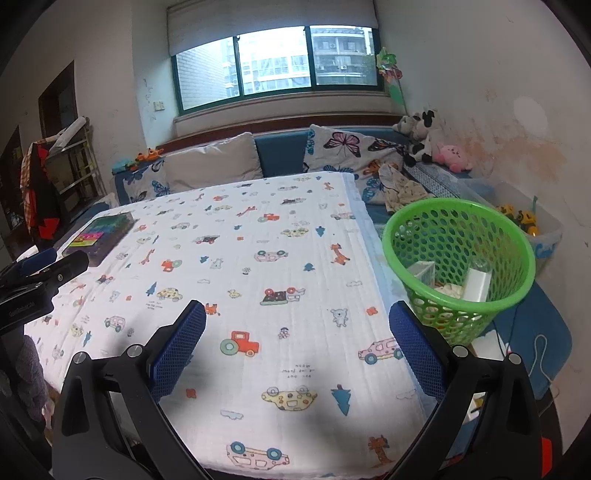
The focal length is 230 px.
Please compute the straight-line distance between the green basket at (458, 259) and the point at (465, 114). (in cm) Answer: About 98.2 centimeters, straight-line.
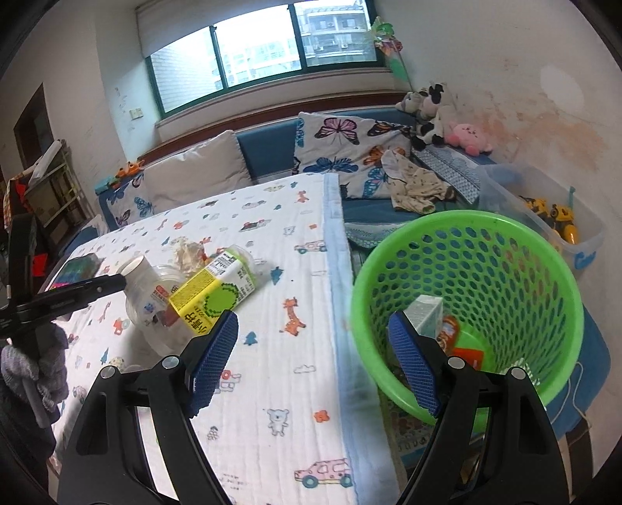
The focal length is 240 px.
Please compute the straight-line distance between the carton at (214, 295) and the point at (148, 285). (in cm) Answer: About 7.8 centimeters, straight-line.
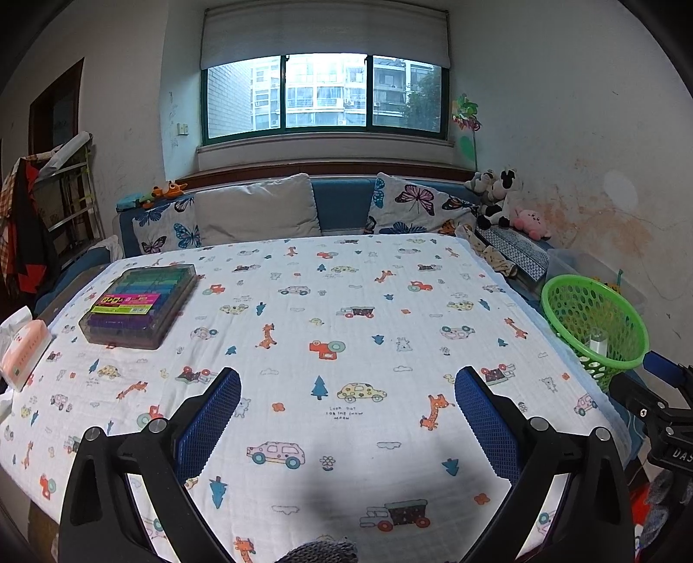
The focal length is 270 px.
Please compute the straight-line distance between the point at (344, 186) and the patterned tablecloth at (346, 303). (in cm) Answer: About 102.3 centimeters, straight-line.
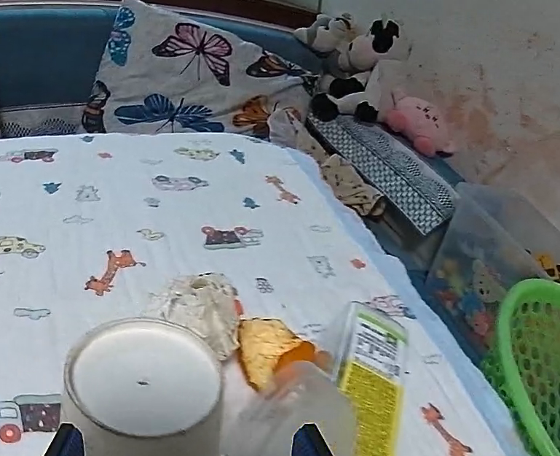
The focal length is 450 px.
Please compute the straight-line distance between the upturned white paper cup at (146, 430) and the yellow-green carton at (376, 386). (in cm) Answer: About 12.5 centimeters, straight-line.
